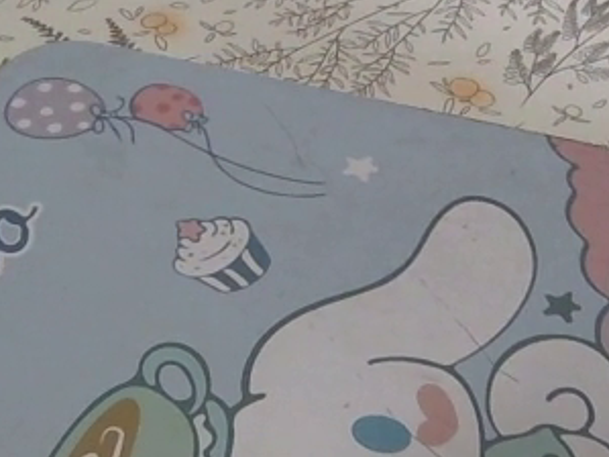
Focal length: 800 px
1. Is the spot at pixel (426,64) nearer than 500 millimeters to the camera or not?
Yes
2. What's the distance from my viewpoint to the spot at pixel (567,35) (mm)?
About 290 millimeters.
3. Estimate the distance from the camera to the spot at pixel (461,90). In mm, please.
About 269 millimeters from the camera.
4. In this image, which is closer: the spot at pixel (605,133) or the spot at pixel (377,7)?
The closer one is the spot at pixel (605,133).
